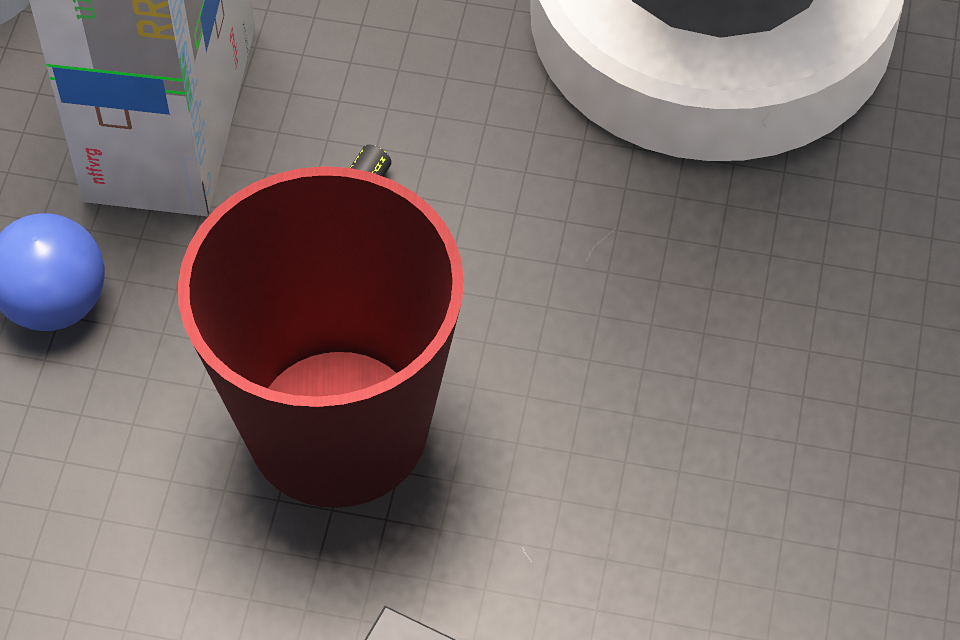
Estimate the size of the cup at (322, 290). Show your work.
Actual size ≈ 9.6 cm
Edge pixels: (264, 179), (415, 466)
Size in the image = sqrt((415 - 264)^2 + (466 - 179)^2) = 324 px
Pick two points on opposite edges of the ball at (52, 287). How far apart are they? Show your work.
Actual size ≈ 3.4 cm
Edge pixels: (52, 214), (52, 330)
Size in the image = 330 - 214 = 116 px
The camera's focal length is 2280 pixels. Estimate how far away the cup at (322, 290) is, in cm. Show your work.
Distance = focal length * actual size / size in the image = 2280 * 9.6 / 324 = 67.6 cm
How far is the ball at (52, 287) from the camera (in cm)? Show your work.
Distance = focal length * actual size / size in the image = 2280 * 3.4 / 116 = 66.8 cm
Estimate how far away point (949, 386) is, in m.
0.679
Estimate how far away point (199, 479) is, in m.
0.664
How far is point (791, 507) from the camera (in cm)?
65.8
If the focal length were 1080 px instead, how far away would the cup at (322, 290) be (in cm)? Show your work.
Distance = focal length * actual size / size in the image = 1080 * 9.6 / 324 = 32.0 cm
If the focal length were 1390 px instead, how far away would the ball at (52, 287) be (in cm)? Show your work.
Distance = focal length * actual size / size in the image = 1390 * 3.4 / 116 = 40.7 cm
